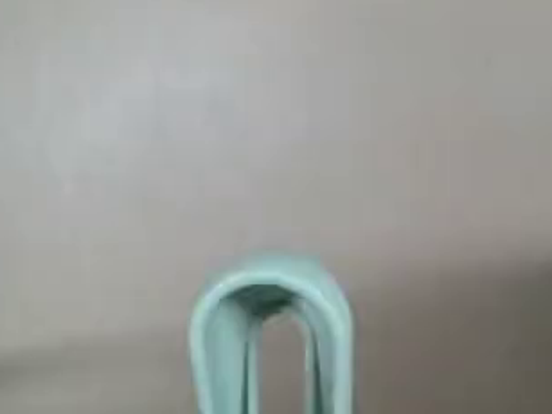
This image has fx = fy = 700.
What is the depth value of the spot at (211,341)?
13.7 cm.
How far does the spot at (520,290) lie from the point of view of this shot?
31.4 cm.
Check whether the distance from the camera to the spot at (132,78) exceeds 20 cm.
Yep.
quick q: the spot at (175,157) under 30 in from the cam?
Yep.
